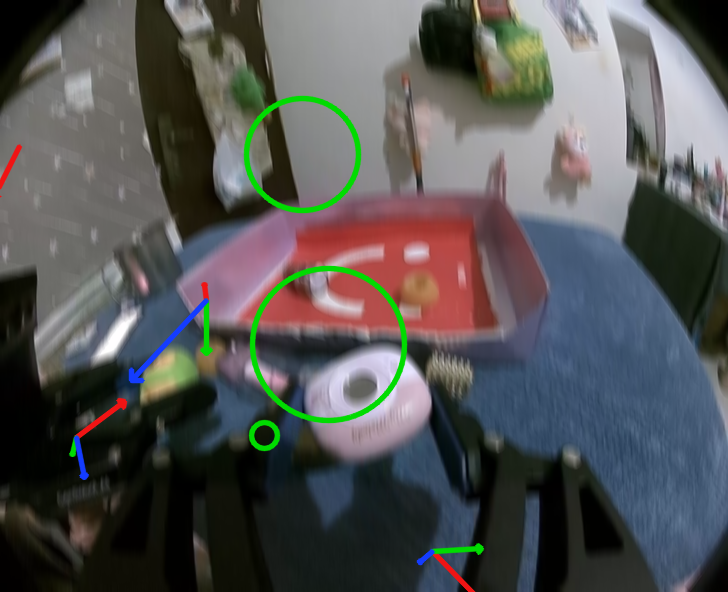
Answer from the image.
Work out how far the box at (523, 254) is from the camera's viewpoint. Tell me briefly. About 19.9 cm from the camera.
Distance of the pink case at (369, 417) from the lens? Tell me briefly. 9.6 cm, roughly.
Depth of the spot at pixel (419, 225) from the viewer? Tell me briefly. Looks like 35.2 cm.
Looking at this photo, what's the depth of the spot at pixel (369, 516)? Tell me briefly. Estimated at 12.3 cm.
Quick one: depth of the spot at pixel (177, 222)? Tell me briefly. I'd estimate 75.1 cm.
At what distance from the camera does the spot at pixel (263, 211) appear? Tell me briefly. Somewhere near 119.3 cm.
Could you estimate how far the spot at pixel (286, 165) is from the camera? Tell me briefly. Close to 129.1 cm.
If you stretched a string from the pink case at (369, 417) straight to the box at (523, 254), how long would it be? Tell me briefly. 18.6 cm or so.
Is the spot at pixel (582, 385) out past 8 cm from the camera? Yes
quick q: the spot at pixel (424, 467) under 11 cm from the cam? No
